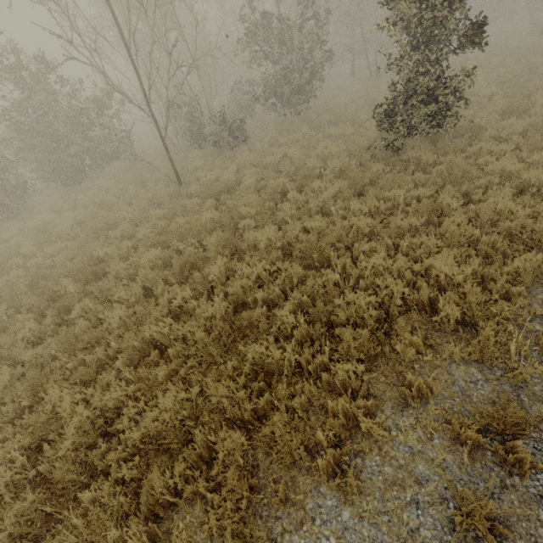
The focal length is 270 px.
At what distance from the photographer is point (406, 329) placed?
3.97 m

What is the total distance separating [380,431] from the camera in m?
2.86

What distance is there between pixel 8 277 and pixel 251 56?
46.9ft

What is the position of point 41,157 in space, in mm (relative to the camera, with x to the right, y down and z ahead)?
(-11881, -5907, 14055)

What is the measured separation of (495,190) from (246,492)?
736cm

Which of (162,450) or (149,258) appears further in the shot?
(149,258)

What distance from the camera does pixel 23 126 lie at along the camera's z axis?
1314 centimetres

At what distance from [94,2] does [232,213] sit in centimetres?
2971

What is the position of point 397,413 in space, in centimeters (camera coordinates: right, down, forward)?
(150, 169, 322)

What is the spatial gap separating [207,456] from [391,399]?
2.39 meters

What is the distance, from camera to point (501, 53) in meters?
15.3

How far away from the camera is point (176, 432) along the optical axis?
3502mm

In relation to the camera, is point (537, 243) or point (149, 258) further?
point (149, 258)

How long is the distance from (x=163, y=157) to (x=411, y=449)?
696 inches

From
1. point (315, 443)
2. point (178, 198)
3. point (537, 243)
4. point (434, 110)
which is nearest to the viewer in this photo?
point (315, 443)

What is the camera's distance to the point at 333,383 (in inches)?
146

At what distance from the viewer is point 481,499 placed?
2.35 metres

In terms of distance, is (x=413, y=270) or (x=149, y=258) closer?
(x=413, y=270)

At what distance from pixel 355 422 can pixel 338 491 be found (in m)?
0.69

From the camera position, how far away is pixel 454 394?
317cm

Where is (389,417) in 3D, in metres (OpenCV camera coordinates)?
(1.39, 1.73, 3.22)

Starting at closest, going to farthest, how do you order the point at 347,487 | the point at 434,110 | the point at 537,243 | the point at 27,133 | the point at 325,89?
1. the point at 347,487
2. the point at 537,243
3. the point at 434,110
4. the point at 27,133
5. the point at 325,89

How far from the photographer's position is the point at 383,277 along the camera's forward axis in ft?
15.5
